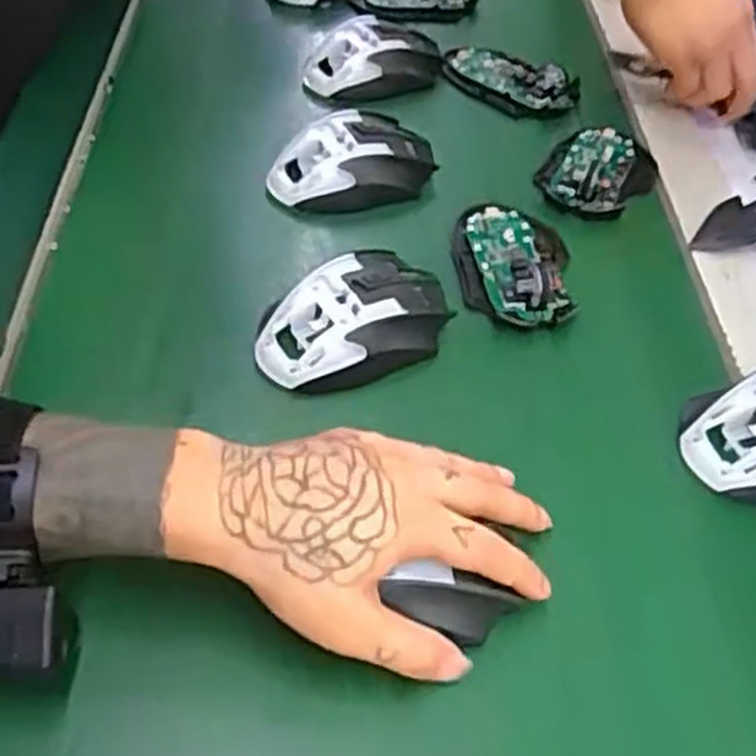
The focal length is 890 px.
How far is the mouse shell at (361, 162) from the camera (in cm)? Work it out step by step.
Edges: (266, 180), (435, 161)
Real size ≈ 11.5 cm
Apparent size = sqrt((435 - 266)^2 + (180 - 161)^2) = 170 px
Distance from the camera = focal length * real size / apparent size = 890 * 11.5 / 170 = 60.2 cm
